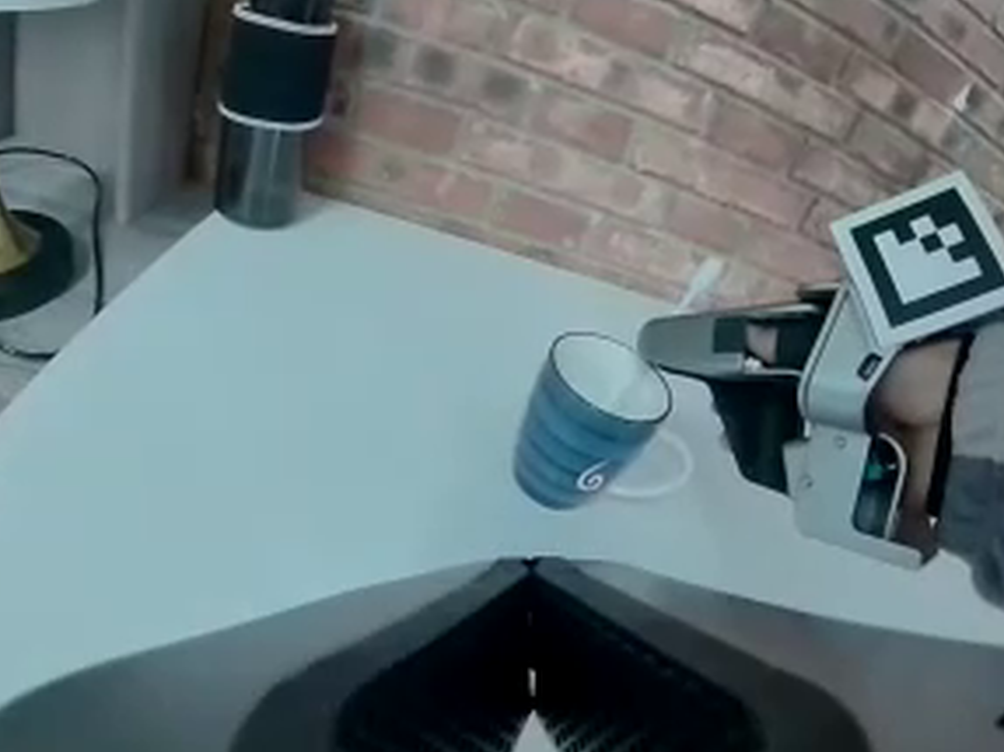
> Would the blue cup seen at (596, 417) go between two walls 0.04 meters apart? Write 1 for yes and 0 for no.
0
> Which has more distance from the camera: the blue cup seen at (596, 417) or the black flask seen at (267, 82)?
That's the black flask.
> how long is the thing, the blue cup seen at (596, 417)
11.1 centimeters.
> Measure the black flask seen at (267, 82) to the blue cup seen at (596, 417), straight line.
They're about 36.0 centimeters apart.
